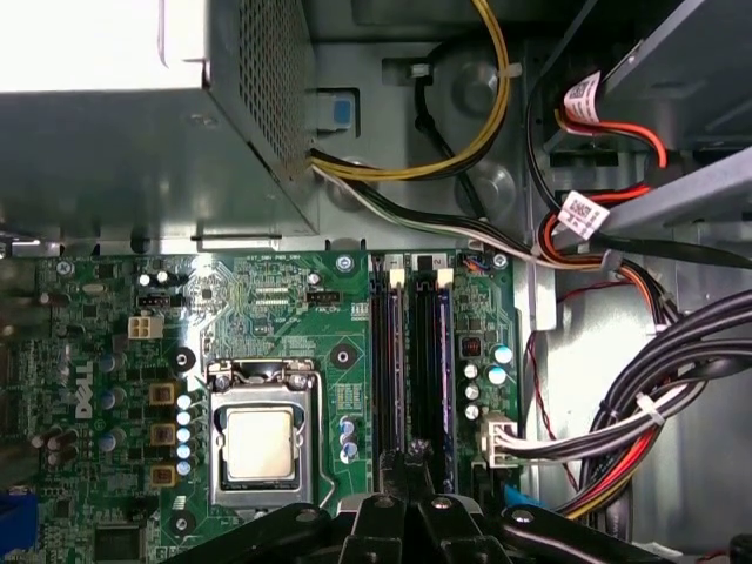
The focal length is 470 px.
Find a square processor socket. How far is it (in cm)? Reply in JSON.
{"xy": [260, 452], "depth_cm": 20.9}
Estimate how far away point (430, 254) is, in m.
0.221
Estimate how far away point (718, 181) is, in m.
0.103
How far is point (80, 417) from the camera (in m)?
0.216
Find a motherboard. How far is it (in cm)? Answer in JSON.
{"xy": [186, 396], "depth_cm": 20.9}
